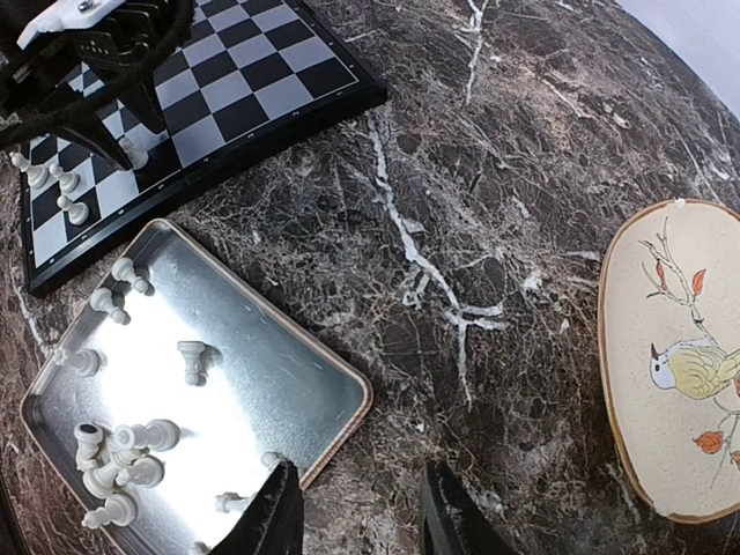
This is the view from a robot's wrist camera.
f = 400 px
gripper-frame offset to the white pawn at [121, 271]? left: 14.2 cm; up: 0.2 cm; forward: 12.6 cm
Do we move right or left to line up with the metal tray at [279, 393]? left
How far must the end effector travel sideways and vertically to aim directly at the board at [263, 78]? left: 6.8 cm; up: 10.7 cm
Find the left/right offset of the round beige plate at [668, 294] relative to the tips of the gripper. right: 18.6 cm
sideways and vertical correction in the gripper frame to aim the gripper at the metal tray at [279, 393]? left: 4.2 cm; down: 5.0 cm
